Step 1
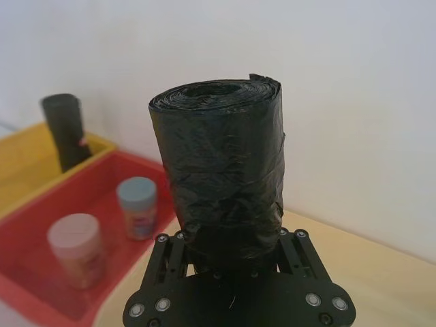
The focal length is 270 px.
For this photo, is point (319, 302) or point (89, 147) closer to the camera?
point (319, 302)
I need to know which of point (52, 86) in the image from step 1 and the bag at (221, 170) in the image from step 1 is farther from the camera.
point (52, 86) in the image from step 1
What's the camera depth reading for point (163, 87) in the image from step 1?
36.7 centimeters
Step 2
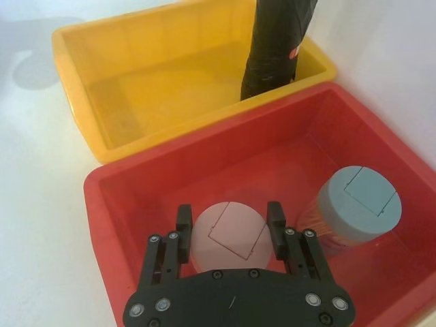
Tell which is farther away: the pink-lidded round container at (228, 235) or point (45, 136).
point (45, 136)
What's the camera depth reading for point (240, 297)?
10.6 centimeters
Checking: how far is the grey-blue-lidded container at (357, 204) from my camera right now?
17.3 centimeters
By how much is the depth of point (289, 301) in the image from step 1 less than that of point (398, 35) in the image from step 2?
10.3 centimeters
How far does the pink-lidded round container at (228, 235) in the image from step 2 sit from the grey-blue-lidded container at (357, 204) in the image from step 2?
8.7 centimeters
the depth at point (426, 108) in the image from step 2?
20.6 centimeters
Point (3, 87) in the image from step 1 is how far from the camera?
54.0 centimeters
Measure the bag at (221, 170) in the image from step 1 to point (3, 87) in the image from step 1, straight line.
64.8 centimeters
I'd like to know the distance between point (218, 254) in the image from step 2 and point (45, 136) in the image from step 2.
23.9 centimeters
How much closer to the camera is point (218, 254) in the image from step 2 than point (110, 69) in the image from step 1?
23.6 centimeters
